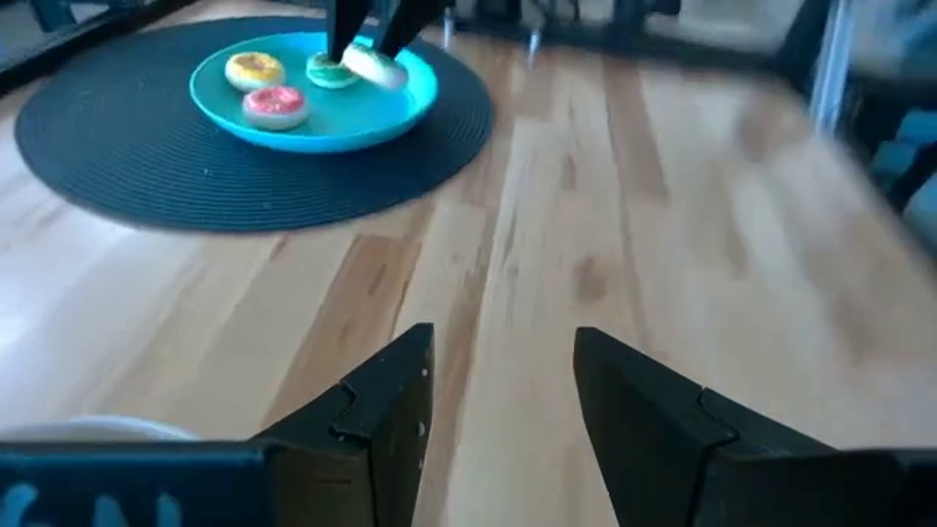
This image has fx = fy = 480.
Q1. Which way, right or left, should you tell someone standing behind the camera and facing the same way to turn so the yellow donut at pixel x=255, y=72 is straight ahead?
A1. left

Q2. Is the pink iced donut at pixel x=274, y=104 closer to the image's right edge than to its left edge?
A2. no

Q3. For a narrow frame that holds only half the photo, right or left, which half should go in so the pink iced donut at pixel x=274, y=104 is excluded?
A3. right

